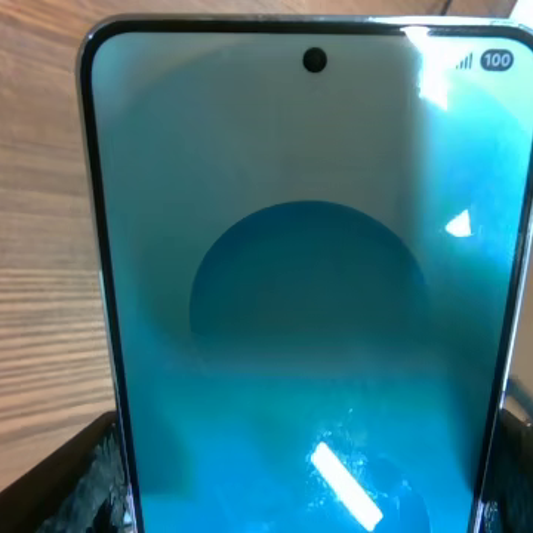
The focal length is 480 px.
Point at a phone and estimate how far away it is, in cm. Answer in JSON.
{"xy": [316, 147], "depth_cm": 7.5}
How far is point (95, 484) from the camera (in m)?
0.079
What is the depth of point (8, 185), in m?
0.236
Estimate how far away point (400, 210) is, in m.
0.078
